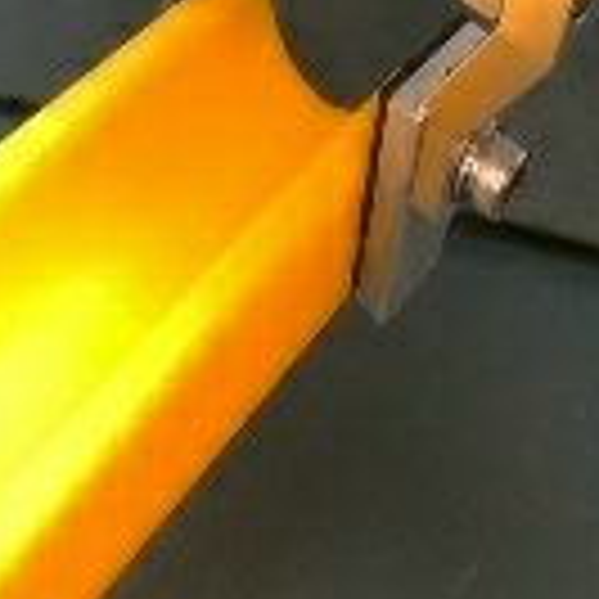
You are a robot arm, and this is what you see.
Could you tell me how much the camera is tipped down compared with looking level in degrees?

53°

